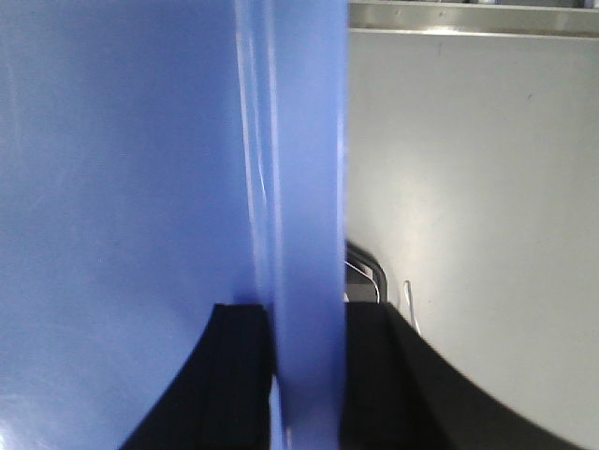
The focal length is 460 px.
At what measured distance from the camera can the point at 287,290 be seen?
0.095m

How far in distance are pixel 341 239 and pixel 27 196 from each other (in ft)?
0.388

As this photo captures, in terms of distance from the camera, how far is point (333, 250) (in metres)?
0.094

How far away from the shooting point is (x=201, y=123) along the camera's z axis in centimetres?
14.5

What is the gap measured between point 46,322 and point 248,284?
7.7 cm

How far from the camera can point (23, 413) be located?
0.540ft

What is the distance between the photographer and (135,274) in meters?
0.162

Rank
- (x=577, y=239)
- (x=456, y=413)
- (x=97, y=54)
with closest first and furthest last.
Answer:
1. (x=456, y=413)
2. (x=97, y=54)
3. (x=577, y=239)

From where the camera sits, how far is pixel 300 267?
0.309ft

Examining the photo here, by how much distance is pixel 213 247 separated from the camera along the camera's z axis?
156 mm

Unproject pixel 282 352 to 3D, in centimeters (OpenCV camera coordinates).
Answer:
(-0.3, 3.0, 9.6)

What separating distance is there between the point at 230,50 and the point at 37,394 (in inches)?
5.42

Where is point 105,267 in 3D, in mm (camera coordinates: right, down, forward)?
(-68, 21, 162)

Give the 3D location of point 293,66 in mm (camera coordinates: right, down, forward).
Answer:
(-1, -26, 84)

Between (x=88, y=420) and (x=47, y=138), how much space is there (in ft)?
0.332

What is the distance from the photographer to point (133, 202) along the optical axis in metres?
0.154

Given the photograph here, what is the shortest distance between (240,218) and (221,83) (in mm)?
43

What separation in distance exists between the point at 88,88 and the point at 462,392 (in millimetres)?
134

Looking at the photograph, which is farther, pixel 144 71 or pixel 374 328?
pixel 144 71

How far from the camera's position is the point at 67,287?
16.6 cm

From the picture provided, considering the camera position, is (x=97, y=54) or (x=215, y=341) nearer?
(x=215, y=341)

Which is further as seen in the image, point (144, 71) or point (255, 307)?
point (144, 71)

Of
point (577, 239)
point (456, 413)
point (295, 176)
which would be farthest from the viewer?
point (577, 239)
